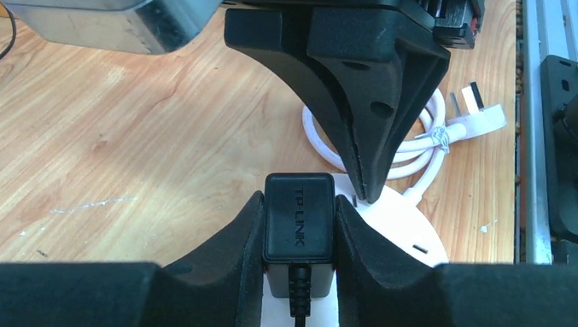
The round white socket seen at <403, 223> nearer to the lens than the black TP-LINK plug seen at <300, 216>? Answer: no
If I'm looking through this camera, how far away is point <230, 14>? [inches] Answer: around 4 in
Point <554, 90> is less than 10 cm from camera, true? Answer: no
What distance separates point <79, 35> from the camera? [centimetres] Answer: around 6 cm
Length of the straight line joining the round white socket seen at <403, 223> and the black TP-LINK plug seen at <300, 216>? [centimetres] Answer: around 8 cm
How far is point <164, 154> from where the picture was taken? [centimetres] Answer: around 24 cm
